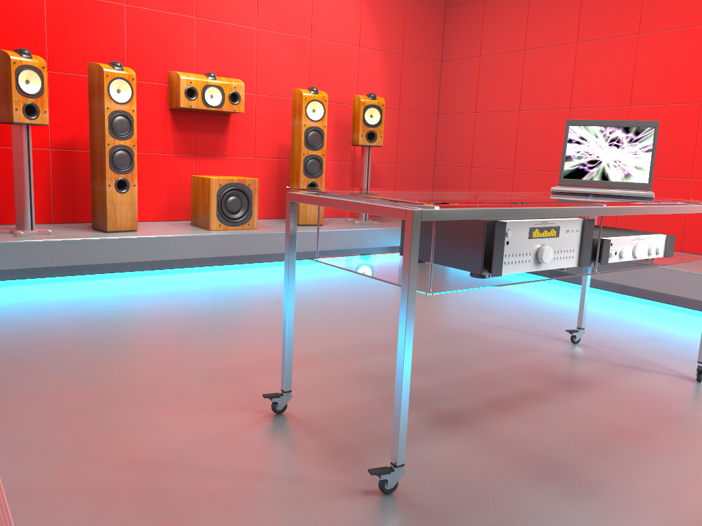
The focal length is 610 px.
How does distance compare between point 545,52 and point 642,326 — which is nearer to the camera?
point 642,326

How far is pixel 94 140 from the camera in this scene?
3807 mm

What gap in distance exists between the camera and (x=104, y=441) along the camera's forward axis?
1.63 metres

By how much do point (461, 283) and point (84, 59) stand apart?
11.7ft

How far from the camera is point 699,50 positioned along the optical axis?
158 inches

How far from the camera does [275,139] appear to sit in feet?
16.4

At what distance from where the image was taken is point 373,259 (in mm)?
1839

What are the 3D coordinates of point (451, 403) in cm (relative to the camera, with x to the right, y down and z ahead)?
(33, 46, 200)

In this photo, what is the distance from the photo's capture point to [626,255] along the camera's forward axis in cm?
194

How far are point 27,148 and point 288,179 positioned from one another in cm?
210

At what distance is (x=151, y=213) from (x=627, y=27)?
3723 mm

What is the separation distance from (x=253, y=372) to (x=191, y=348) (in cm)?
37

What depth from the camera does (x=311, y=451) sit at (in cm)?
163

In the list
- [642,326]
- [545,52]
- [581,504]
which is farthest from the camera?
[545,52]

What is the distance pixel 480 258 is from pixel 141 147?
345cm

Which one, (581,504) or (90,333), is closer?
(581,504)

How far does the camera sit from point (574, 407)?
202 centimetres

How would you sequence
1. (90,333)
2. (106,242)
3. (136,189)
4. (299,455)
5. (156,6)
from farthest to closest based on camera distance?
(156,6) > (136,189) > (106,242) > (90,333) > (299,455)

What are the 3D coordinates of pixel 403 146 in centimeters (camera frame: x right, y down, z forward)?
(50, -112, 581)

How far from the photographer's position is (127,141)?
3797mm

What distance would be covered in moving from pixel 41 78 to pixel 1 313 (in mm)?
1461

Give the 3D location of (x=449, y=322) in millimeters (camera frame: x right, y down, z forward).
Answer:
(489, 295, 3024)

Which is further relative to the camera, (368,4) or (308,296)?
(368,4)
